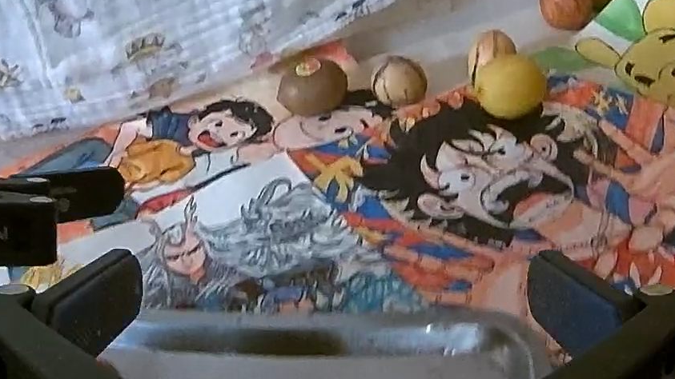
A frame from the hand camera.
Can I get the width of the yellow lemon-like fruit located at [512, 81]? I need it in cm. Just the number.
6.1
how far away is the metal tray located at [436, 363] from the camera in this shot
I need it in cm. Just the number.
29.8
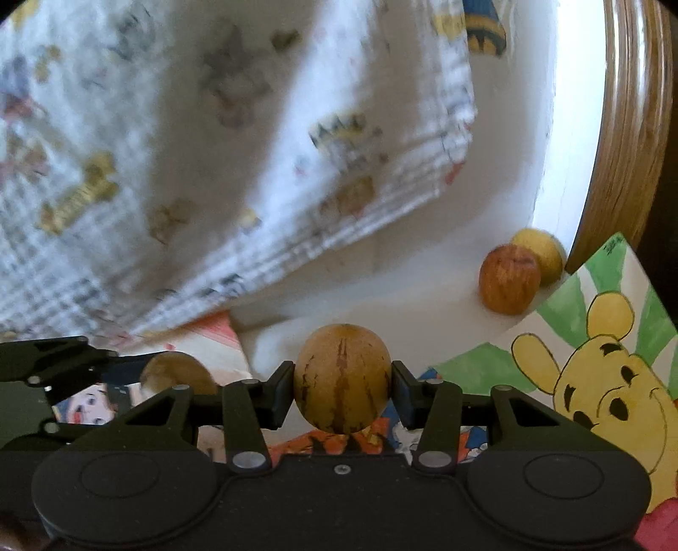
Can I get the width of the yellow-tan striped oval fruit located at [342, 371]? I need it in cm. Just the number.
3.9
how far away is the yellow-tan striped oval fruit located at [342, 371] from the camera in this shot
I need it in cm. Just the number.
11.8
